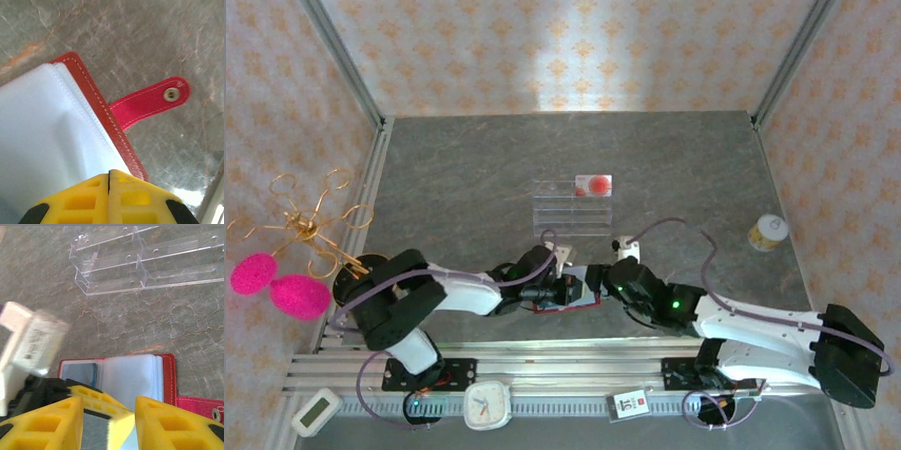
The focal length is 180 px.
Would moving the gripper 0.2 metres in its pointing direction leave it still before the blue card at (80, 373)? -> no
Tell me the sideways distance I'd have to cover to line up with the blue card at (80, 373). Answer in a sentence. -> The left/right displacement of the blue card at (80, 373) relative to the tool tip is 0.037 metres left.
